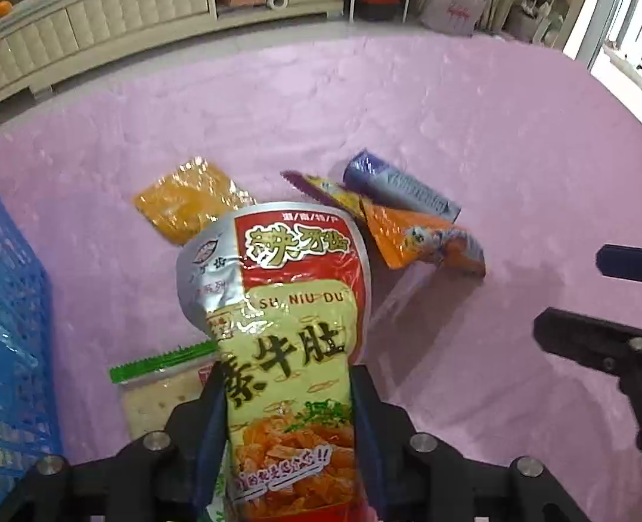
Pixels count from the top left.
Estimate depth: the long cream cabinet near column 139, row 14. A rough figure will do. Say it as you would aloud.
one thousand twenty millimetres

Of the spot at column 267, row 283 and the spot at column 191, row 351, which has the smaller depth?
the spot at column 267, row 283

Less than 57 millimetres from the camera: is that where the spot at column 260, row 505 is? True or false?
false

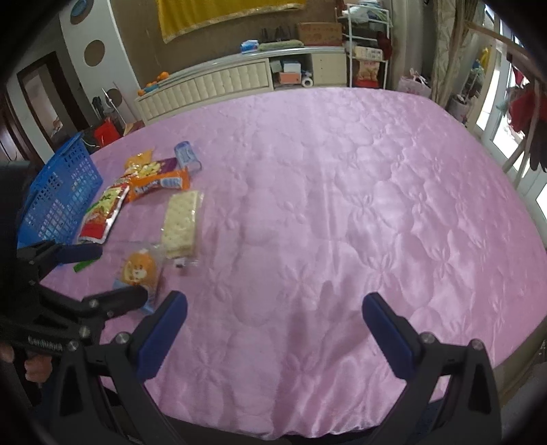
Estimate depth: the cream sideboard near column 218, row 81. A rough figure will do. Say it as you would aloud.
one thousand two hundred eleven millimetres

Of the spot at column 269, row 113 and the spot at column 185, row 192, which has the smaller depth?
the spot at column 185, row 192

Less than 100 millimetres from the camera: is that where the spot at column 251, row 228 is? True or false?
false

